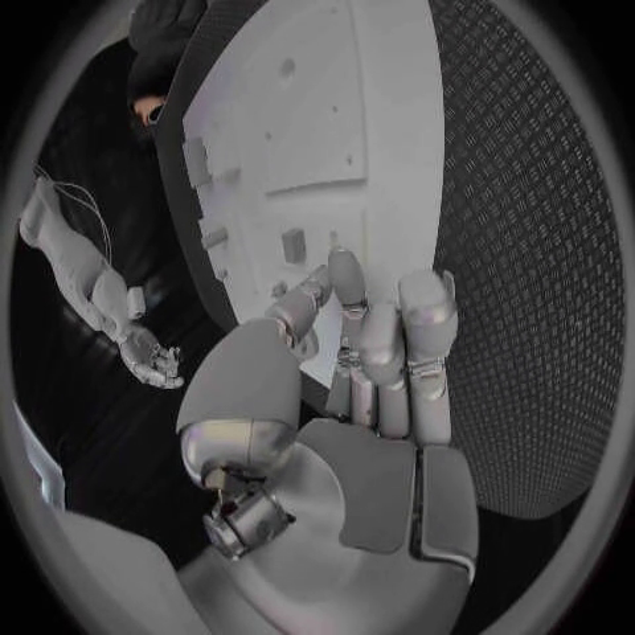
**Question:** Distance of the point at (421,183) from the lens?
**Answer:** 90 mm

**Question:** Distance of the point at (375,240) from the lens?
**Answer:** 128 mm

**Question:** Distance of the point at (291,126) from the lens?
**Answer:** 111 mm

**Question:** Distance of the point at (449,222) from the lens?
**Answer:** 94 mm

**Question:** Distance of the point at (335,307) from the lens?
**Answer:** 187 mm

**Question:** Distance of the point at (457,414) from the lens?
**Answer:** 150 mm

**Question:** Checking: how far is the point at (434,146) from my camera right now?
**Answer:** 74 mm

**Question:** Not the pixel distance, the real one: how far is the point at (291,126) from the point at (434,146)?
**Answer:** 106 mm

